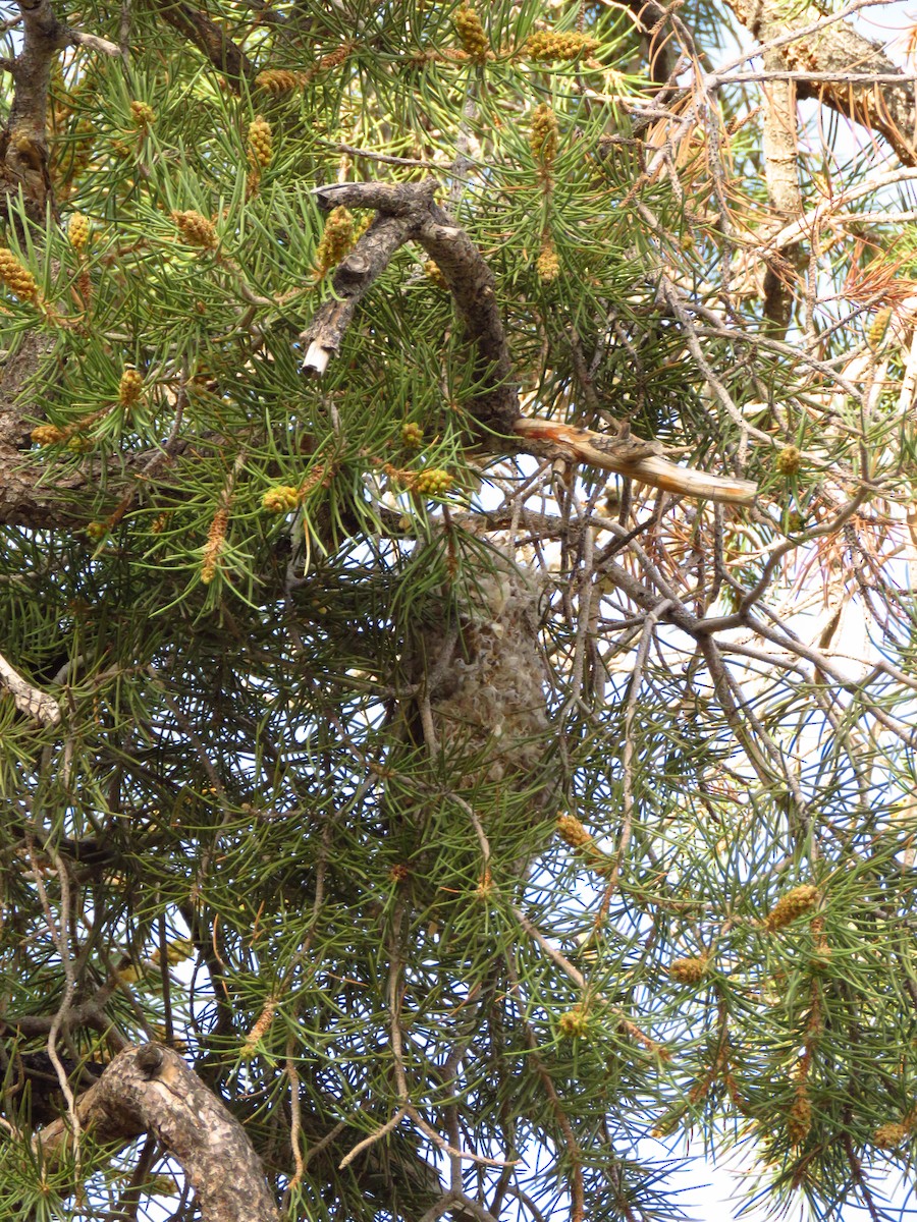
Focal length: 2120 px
Report the depth value at the hanging nest located at (485, 677). Answer in m. Just the number.
=> 1.47
Along the viewing direction, how far away is the spot at pixel (611, 880), in m? Just the number.
=> 1.24
Checking: how far is the yellow pine cone located at (558, 45) from my camera right now, in m? Just the number.
=> 1.27
For this image, determine the depth of the spot at pixel (405, 45). Answer in m. Just the number.
=> 1.42
